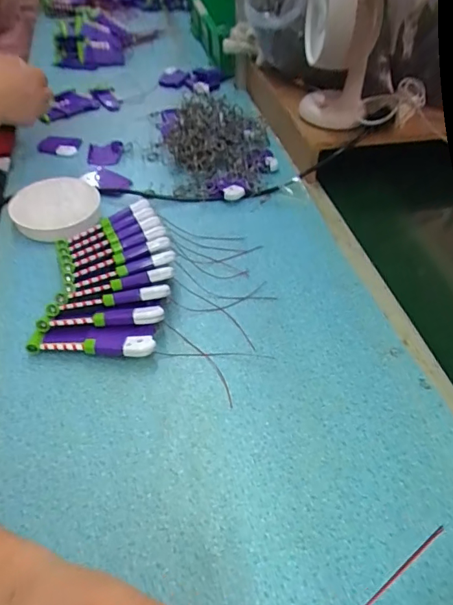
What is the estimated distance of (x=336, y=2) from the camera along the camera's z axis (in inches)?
23.33

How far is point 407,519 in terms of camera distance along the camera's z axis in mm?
323

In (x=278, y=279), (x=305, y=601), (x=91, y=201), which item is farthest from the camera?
(x=91, y=201)

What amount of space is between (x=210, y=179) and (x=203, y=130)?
3.66 inches

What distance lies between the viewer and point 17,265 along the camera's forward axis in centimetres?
53.6

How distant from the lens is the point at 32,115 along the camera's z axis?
2.384ft

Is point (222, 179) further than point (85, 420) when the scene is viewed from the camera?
Yes

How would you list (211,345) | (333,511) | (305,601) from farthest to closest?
(211,345)
(333,511)
(305,601)

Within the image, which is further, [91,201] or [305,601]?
[91,201]

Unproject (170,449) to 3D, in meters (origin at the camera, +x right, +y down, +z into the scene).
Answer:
(-0.048, 0.125, 0.366)

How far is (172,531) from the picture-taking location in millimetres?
319

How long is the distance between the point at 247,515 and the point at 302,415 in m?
0.103

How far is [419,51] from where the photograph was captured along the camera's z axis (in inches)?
31.56

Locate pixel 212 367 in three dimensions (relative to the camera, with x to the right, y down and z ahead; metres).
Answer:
(-0.013, 0.065, 0.432)

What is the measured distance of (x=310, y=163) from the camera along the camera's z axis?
690 millimetres

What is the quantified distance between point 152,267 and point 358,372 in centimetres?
24.1

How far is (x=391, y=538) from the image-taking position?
313mm

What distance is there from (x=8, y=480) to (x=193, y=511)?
15.1cm

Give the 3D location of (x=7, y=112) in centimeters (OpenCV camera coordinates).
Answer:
(-31.7, -27.4, 68.5)

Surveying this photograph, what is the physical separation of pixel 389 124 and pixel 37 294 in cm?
57.7

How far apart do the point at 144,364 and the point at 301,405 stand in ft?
0.515

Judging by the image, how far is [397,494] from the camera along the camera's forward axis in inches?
13.29

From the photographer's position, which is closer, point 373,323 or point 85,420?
point 85,420
